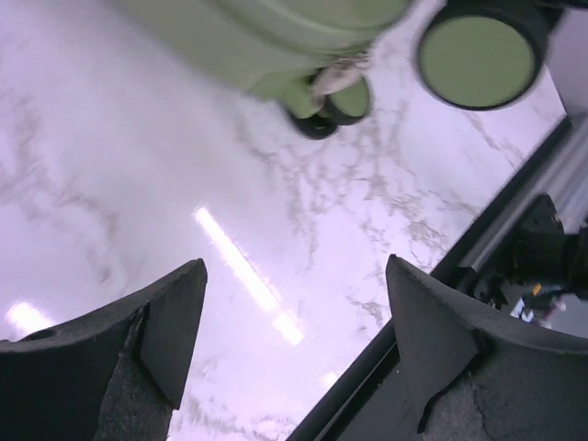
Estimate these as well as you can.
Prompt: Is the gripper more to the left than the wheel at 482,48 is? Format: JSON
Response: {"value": true}

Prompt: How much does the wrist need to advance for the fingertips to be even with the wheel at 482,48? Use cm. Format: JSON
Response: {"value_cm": 6.5}

